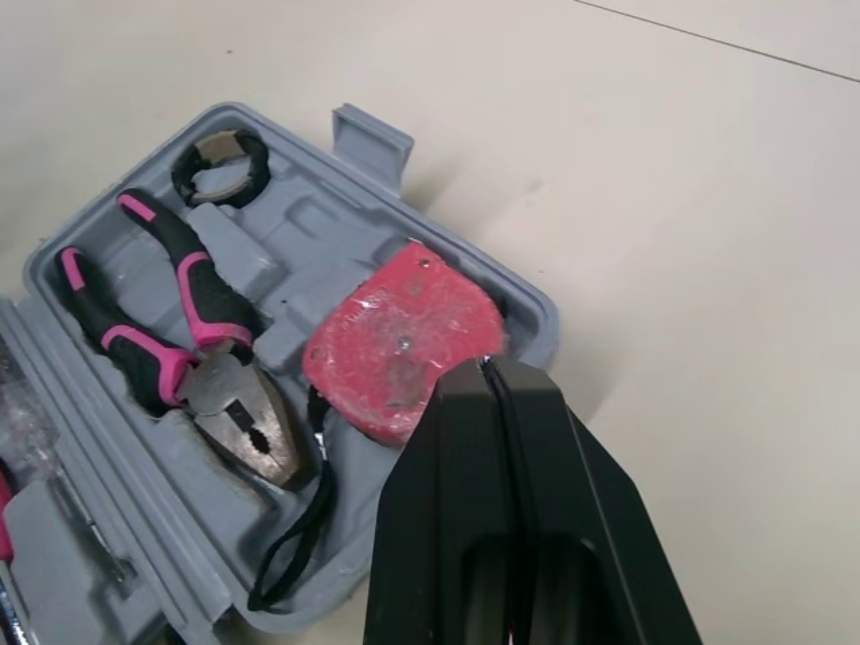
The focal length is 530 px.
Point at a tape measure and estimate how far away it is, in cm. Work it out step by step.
Pixel: (397, 352)
Edge pixels: (335, 408), (471, 280)
Apparent size = √((471 − 335)² + (408 − 280)²) = 187 px
Real size ≈ 5.6 cm
Distance = focal length × real size / apparent size = 530 × 5.6 / 187 = 15.9 cm
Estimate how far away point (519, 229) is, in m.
0.20
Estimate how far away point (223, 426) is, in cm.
16.7
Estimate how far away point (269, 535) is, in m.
0.15
